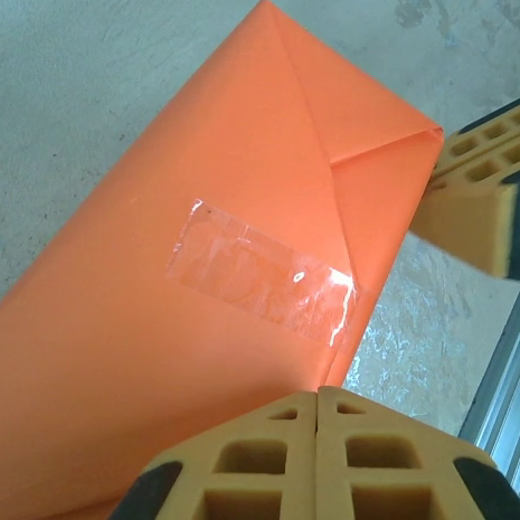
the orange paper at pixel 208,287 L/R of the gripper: Left
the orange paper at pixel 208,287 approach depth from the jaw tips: 8 millimeters
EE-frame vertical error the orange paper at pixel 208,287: Up 25 millimeters
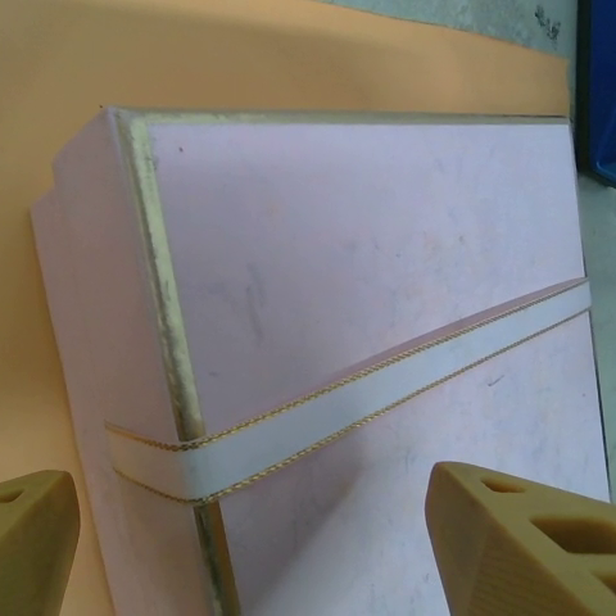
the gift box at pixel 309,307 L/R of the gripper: Right
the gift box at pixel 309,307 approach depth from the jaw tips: 12 millimeters
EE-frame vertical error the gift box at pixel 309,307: Up 32 millimeters
